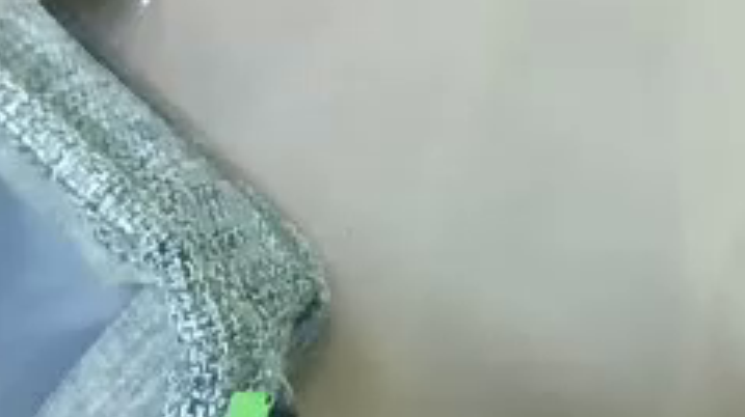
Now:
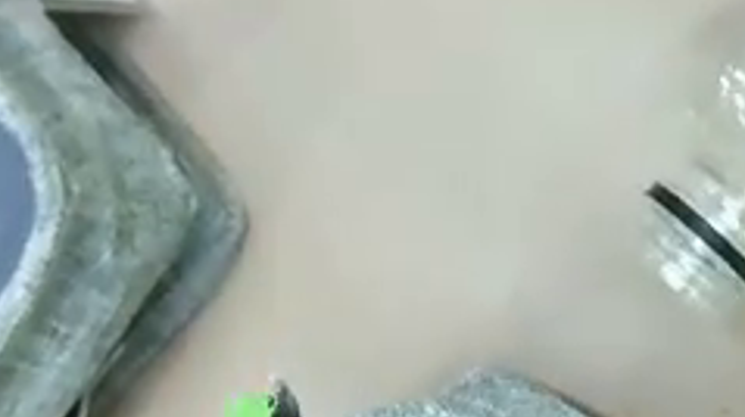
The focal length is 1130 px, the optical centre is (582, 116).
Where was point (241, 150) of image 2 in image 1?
[314, 190]
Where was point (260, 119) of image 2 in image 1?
[338, 144]
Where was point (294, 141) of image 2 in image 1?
[393, 174]
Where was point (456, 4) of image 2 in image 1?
out of view
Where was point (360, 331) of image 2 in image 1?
out of view
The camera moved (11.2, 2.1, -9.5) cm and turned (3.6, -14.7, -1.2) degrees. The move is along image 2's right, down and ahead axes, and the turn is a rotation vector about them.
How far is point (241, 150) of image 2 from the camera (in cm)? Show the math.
Same point in image 1: (314, 190)
Lens distortion: too large to triangulate
Depth by eye ≈ 34.6 cm
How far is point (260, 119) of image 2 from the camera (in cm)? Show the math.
Same point in image 1: (338, 144)
Lens distortion: too large to triangulate
Depth by eye ≈ 34.8 cm
